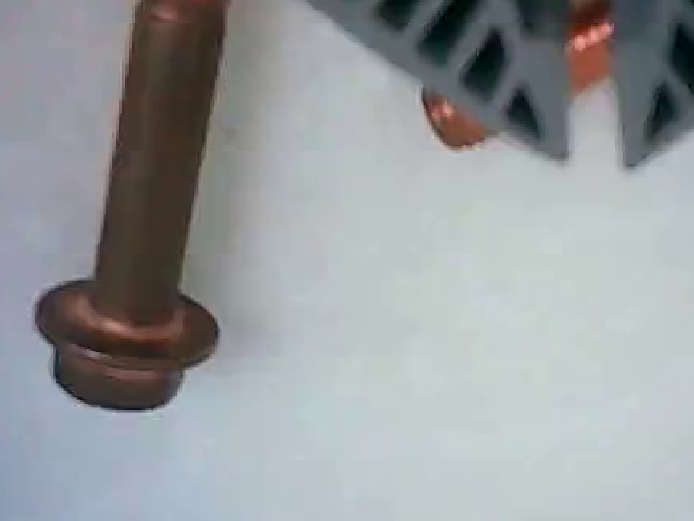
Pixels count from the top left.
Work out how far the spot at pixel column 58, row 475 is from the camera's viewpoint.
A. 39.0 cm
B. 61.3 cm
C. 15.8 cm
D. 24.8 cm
C. 15.8 cm
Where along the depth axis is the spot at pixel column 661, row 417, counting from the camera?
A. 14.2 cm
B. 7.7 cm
A. 14.2 cm
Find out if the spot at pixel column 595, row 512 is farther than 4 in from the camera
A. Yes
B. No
A. Yes
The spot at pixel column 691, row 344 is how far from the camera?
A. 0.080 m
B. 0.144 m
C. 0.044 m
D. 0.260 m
B. 0.144 m
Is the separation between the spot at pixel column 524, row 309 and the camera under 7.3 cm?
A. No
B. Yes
A. No
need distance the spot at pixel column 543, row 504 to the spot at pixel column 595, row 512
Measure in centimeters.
1.0 cm.
